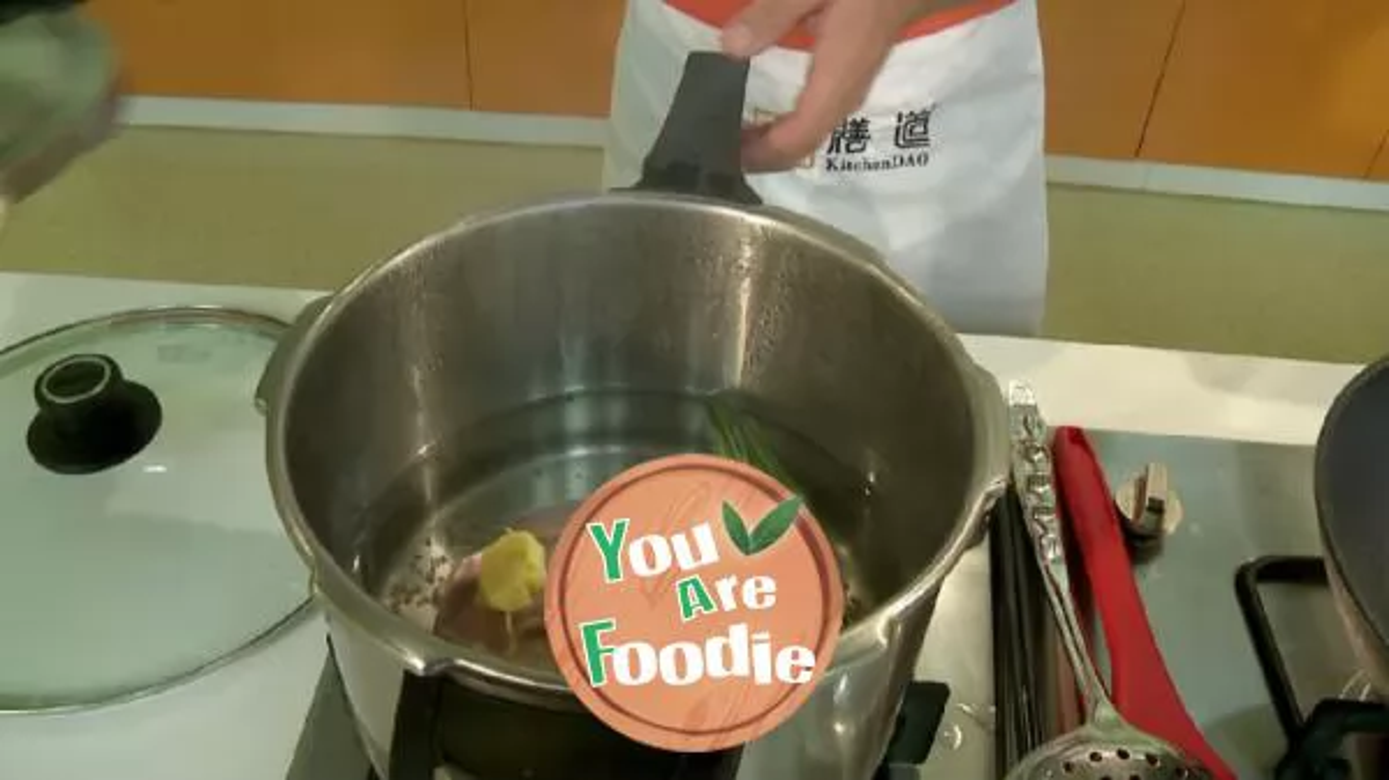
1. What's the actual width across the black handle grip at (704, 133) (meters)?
0.033
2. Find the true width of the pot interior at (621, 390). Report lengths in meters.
0.192
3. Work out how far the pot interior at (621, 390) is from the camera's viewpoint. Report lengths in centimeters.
96.7
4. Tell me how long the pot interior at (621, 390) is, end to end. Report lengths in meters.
0.276
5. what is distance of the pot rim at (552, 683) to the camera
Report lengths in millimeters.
716
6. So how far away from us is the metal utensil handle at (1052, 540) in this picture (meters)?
0.900
